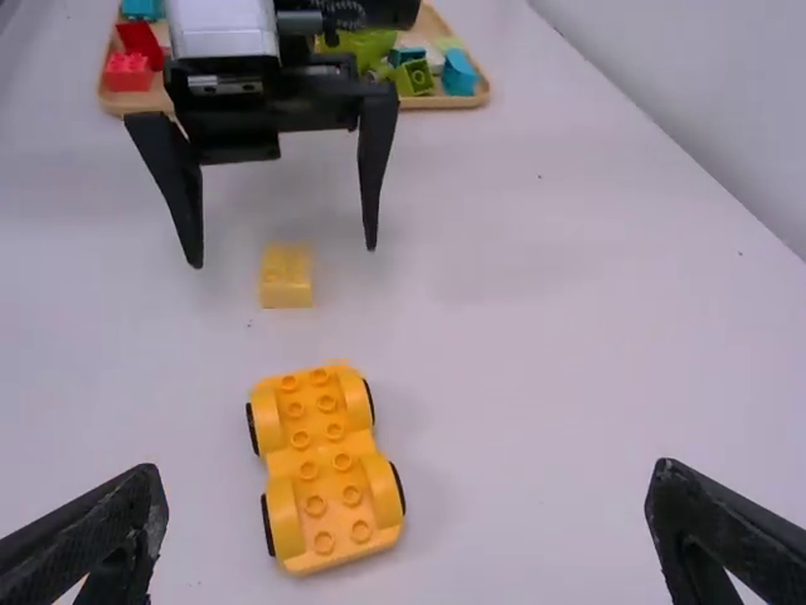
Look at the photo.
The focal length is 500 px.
**Question:** How far are the pincers' tips from the yellow vehicle at pixel (334, 503), in cm? Roughly is fine.
**Answer:** 14 cm.

**Question:** How far is it from the fingertips to the block at pixel (286, 289), in cm? Roughly is fine.
**Answer:** 23 cm.

